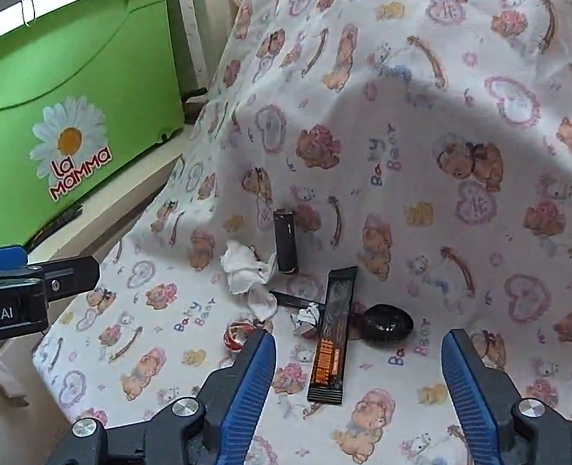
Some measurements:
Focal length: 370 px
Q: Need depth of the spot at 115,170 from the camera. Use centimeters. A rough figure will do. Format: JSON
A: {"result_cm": 47}
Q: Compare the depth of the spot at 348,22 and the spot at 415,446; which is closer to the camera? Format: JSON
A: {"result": "spot at 415,446"}
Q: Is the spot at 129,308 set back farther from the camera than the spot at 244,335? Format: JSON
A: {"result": true}
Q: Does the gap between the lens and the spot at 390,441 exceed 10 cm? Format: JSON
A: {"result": true}
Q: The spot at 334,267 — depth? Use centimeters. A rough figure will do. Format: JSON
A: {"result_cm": 27}
